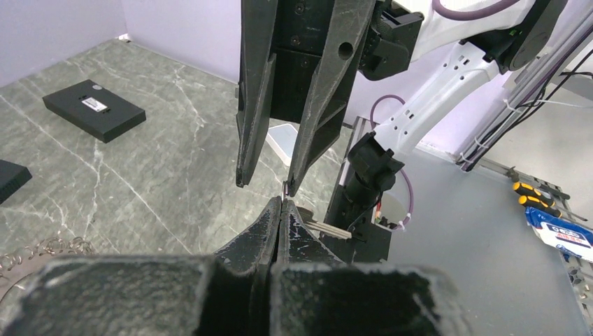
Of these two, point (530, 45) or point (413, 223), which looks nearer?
point (530, 45)

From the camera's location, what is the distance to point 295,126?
2.325ft

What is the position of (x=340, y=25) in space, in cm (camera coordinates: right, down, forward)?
(2.3, -7.4, 15.5)

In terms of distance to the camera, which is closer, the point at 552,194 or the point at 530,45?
the point at 530,45

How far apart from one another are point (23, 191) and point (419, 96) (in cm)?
64.0

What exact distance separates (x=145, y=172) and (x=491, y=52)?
0.580 m

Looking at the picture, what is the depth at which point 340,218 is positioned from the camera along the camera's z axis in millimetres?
558

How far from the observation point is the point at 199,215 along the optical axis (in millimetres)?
512

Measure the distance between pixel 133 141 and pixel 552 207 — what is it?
0.965 meters

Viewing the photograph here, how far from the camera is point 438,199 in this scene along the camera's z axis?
67.4 centimetres

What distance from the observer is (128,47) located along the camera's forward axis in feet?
2.655

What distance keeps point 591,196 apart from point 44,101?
1321 mm

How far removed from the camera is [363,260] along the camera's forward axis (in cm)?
51.9

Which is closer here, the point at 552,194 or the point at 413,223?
the point at 413,223

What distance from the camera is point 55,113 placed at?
591mm

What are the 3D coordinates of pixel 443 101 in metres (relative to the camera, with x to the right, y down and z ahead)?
(0.220, -0.103, 0.448)

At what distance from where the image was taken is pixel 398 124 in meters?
0.485
